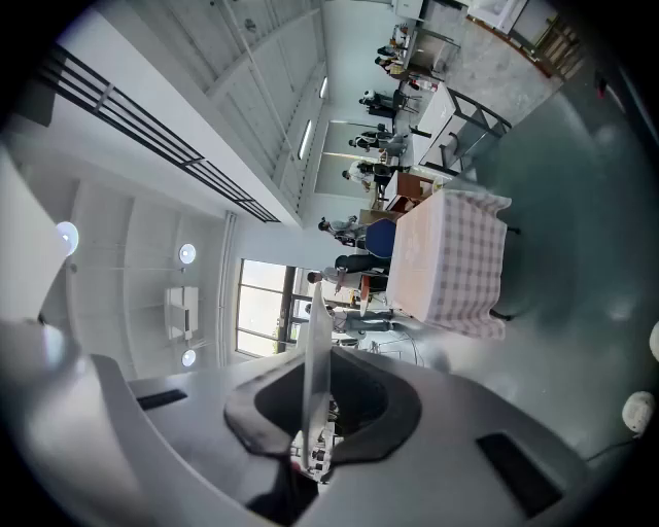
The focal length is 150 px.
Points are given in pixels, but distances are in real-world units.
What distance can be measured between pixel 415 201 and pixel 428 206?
1.995 m

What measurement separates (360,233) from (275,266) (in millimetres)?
3184

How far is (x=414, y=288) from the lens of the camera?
747mm

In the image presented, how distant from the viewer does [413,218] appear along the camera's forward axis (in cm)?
86.8

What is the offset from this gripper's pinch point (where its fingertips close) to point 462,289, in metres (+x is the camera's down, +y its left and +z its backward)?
(0.039, -0.598, -0.459)

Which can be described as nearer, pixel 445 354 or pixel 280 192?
pixel 445 354

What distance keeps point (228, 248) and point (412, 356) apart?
17.244 ft

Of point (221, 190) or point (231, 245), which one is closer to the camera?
point (221, 190)

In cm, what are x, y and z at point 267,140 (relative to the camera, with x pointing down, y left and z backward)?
(-218.6, 105.9, -210.2)

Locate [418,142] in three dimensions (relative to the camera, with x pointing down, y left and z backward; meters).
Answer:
(-1.224, -0.859, -1.140)

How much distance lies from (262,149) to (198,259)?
4039 millimetres

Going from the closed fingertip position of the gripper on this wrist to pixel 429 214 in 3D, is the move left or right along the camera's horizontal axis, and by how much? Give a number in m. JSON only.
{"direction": "right", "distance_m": 0.501}

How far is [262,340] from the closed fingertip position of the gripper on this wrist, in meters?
5.758

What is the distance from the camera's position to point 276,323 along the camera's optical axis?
4.747 metres

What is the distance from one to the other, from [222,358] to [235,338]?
2.720ft

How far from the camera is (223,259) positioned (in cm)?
421.3

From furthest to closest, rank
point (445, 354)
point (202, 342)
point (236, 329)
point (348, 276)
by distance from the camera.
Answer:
1. point (236, 329)
2. point (202, 342)
3. point (348, 276)
4. point (445, 354)

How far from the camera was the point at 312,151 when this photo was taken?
14.754 ft

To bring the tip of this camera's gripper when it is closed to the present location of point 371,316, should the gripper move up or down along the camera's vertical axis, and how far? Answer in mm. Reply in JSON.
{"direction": "down", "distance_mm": 763}

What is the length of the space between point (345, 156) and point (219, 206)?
166.34 inches

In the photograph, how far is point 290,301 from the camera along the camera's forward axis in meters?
4.736

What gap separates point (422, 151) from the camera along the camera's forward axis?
108.4 cm

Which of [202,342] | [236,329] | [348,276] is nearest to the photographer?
[348,276]

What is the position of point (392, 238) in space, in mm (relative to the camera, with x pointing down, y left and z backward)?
(-342, -703, -1645)

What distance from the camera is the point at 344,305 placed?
465.8 cm

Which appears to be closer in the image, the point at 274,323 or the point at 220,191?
the point at 220,191

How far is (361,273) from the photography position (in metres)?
2.281
